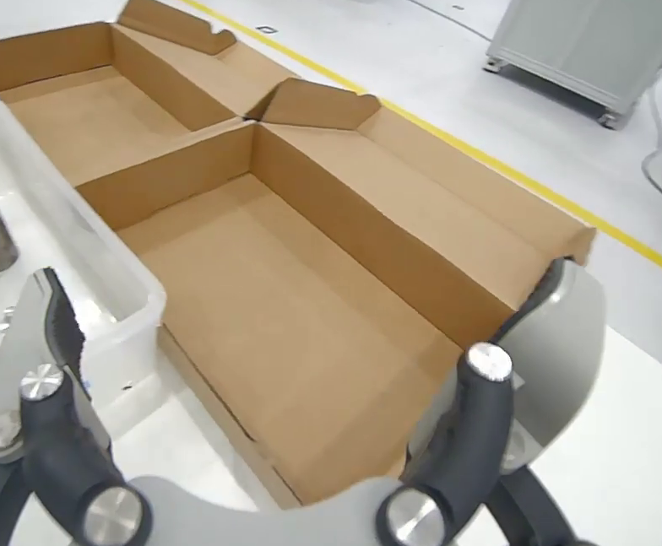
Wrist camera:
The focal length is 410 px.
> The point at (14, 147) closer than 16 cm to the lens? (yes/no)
no
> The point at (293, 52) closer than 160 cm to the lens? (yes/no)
no
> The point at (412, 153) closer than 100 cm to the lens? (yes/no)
yes
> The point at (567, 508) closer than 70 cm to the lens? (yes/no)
yes
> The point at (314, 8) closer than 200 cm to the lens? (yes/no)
no
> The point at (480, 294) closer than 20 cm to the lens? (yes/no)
no
